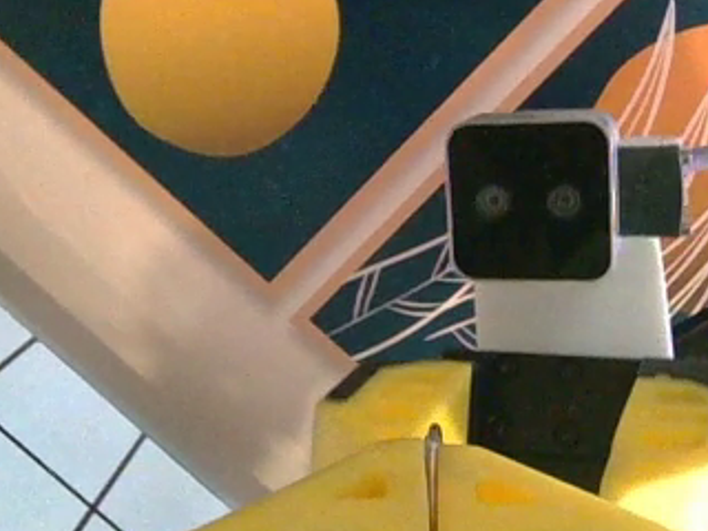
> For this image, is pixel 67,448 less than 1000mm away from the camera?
yes
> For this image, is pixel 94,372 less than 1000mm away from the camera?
yes
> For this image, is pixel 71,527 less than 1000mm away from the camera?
yes
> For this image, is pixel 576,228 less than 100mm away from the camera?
no
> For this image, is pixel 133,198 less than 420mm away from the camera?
no
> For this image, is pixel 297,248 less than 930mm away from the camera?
yes
